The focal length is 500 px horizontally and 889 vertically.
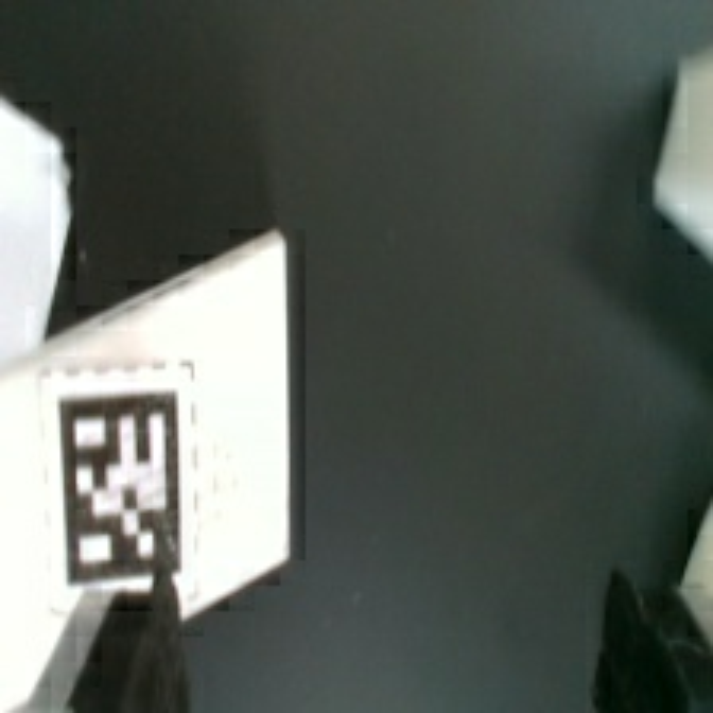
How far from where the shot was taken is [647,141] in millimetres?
148

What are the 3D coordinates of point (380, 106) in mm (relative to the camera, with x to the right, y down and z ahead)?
(5, -36, 131)

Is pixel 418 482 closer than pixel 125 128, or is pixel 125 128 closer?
pixel 125 128

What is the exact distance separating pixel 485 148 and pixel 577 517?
0.228ft

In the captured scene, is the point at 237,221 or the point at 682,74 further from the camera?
the point at 682,74

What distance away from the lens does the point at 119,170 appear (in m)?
0.12

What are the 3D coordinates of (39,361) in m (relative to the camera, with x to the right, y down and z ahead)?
(-0.055, 0.001, 0.086)

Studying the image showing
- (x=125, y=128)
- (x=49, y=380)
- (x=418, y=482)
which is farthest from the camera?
(x=418, y=482)

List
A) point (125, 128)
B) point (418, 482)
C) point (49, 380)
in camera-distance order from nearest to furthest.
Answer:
point (49, 380) < point (125, 128) < point (418, 482)

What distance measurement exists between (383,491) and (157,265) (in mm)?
68

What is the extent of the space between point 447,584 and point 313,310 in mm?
60

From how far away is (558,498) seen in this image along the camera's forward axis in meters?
0.15

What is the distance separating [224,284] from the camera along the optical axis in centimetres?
9.0

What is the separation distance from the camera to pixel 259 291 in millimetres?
92

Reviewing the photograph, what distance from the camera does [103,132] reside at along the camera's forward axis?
119 mm

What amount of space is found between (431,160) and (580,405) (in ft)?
0.20

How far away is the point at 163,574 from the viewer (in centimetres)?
9.3

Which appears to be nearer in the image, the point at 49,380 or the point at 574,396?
the point at 49,380

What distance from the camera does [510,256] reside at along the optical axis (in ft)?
0.47

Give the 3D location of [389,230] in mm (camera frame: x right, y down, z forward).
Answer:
(8, -18, 134)

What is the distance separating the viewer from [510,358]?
14.5 cm
